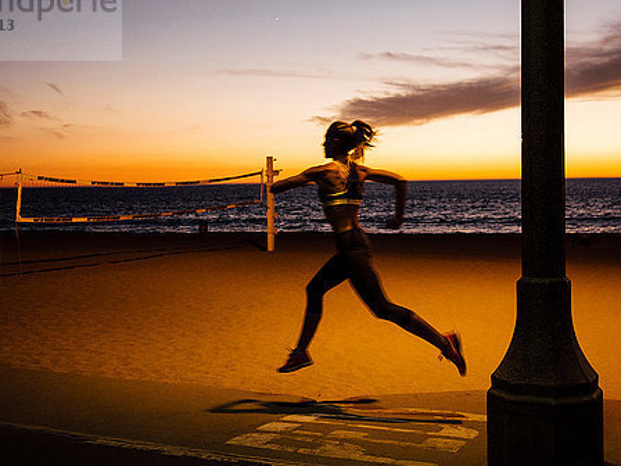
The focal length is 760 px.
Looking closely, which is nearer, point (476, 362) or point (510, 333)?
point (476, 362)

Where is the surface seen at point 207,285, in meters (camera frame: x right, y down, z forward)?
(-2.05, 1.03, 15.15)

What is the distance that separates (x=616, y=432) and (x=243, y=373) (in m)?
3.58

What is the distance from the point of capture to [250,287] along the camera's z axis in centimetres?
1454

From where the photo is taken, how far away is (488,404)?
13.9ft

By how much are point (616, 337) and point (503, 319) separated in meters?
1.81

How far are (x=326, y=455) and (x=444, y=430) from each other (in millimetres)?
926

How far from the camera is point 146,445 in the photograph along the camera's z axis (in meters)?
4.85

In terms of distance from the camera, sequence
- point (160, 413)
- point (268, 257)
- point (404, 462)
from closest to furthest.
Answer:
1. point (404, 462)
2. point (160, 413)
3. point (268, 257)

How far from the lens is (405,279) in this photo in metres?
15.9

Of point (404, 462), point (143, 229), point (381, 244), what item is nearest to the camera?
point (404, 462)

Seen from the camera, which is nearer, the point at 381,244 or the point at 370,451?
the point at 370,451

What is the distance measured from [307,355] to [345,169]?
1511 mm

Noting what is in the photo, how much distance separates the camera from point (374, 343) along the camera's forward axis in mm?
8855

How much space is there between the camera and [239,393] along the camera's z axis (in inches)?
246

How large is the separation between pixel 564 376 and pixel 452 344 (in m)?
1.77

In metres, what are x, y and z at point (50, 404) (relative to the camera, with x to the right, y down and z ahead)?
(-1.99, 1.31, 5.86)

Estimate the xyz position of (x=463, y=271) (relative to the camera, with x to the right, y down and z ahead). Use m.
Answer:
(3.51, 0.87, 17.36)

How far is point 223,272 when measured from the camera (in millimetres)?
17580

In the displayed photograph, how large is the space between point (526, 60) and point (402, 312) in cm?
215

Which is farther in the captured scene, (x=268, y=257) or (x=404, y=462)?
(x=268, y=257)

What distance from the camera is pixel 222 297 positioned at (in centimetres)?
1315

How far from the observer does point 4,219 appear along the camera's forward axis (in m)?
71.9
